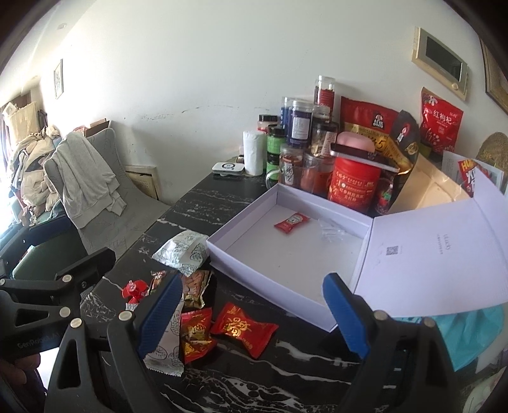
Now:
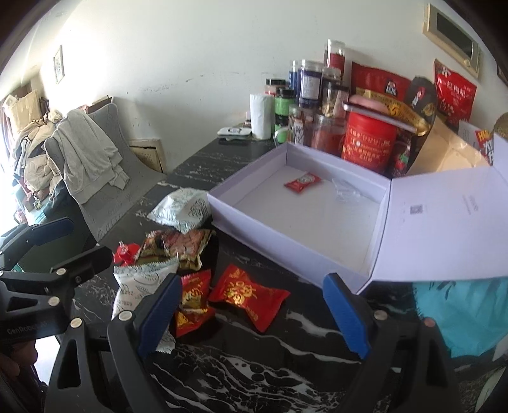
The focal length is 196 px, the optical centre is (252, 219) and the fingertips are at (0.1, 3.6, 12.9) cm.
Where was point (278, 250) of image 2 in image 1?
[268, 290]
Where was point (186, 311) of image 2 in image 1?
[192, 342]
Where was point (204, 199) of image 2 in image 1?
[203, 243]
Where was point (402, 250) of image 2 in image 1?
[375, 290]
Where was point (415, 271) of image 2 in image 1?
[386, 307]
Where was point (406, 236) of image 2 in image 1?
[380, 277]
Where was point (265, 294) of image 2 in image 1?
[257, 327]
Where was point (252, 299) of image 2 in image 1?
[247, 332]
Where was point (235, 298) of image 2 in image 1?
[233, 332]
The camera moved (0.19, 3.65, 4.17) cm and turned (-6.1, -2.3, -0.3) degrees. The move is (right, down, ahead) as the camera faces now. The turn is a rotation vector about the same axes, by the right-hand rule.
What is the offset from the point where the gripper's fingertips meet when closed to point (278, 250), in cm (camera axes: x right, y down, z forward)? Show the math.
In image 1: (268, 290)
Lens distortion: too large to triangulate
Depth ≈ 23.9 cm
Right of the camera = (x − centre x) × depth / focal length = (278 − 252) × 23.9 / 196 = 3.2 cm
Down from the camera = (y − centre y) × depth / focal length = (250 − 219) × 23.9 / 196 = 3.8 cm
Offset = (right, down, depth) − fingertips = (3.2, 3.8, 23.9) − (0.1, 3.6, 12.9) = (3.1, 0.2, 11.0) cm
Between the fingers? no
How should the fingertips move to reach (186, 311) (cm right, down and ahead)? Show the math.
In image 1: (192, 342)
Lens distortion: too large to triangulate
Depth ≈ 18.2 cm
Right of the camera ≈ -7.0 cm
Down from the camera ≈ 9.6 cm
Offset = (right, down, depth) − fingertips = (-7.0, 9.6, 18.2) − (0.1, 3.6, 12.9) = (-7.1, 6.0, 5.3) cm
Between the fingers? no
